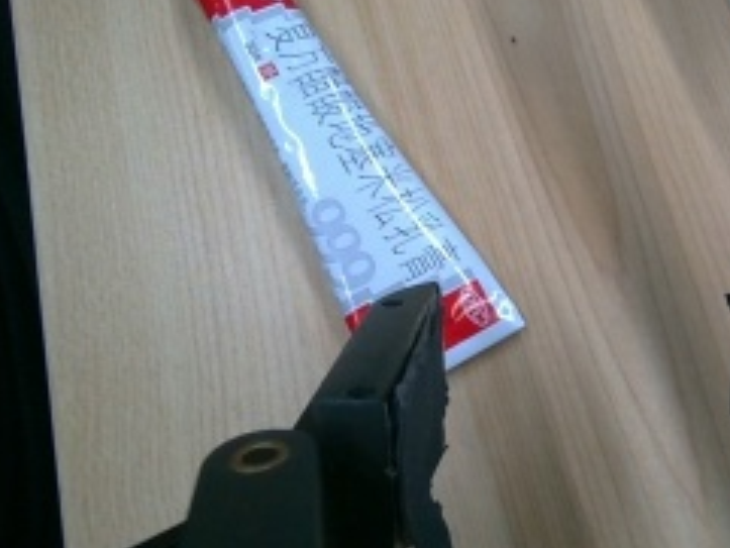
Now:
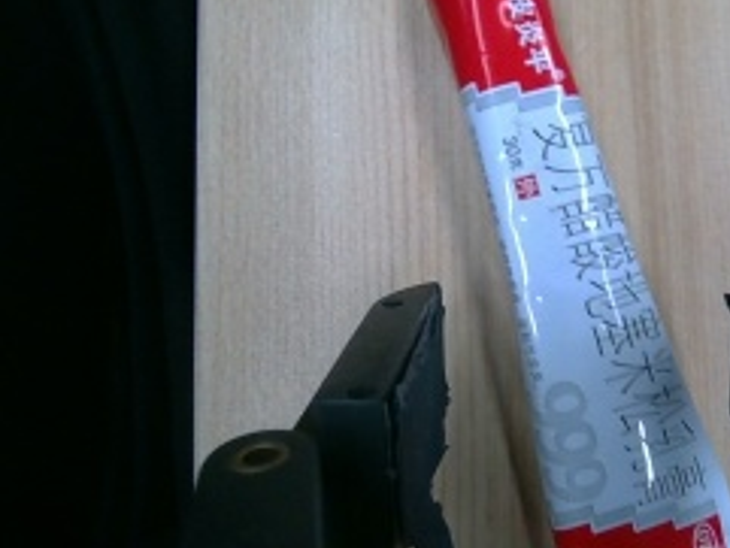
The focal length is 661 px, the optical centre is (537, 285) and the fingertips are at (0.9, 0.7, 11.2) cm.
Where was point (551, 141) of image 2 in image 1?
[281, 38]
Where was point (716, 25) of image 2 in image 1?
out of view
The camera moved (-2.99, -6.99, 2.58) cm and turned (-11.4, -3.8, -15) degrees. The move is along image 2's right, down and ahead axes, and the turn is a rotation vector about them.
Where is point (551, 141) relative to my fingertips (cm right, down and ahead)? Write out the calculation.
Match in image 1: (281, 38)
Lens distortion: small
Without the rotation = (281, 38) rotated by (11.4, 3.8, 15) degrees = (401, -178)
Shift in y = -178 − 141 = -319 px
Pixels from centre = -178 − 285 = -463 px
Depth = (focal length × move down − pixels from centre × move ahead) ÷ shift = (661 × (-6.99) − (-463) × 2.58) ÷ (-319) = (-4620.39 − (-1194.54)) ÷ (-319) = -3425.85 ÷ (-319) = 10.7 cm
Right of the camera = (x − centre x) × depth ÷ focal length = (551 − 537) × 10.7 ÷ 661 = 0.2 cm
Down from the camera = (y − centre y) × depth ÷ focal length = (141 − 285) × 10.7 ÷ 661 = -2.3 cm
Offset = (right, down, depth) − fingertips = (0.2, -2.3, 10.7) − (0.9, 0.7, 11.2) = (-0.7, -3.0, -0.5) cm
Between the fingers? no
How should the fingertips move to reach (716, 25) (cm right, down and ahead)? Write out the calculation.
Match in image 1: out of view, so can't triangulate
Depth ≈ 13.0 cm
Right of the camera = (x − centre x) × depth ÷ focal length = (716 − 537) × 13.0 ÷ 661 = 3.5 cm
Down from the camera = (y − centre y) × depth ÷ focal length = (25 − 285) × 13.0 ÷ 661 = -5.1 cm
Offset = (right, down, depth) − fingertips = (3.5, -5.1, 13.0) − (0.9, 0.7, 11.2) = (2.6, -5.8, 1.8) cm
Between the fingers? no
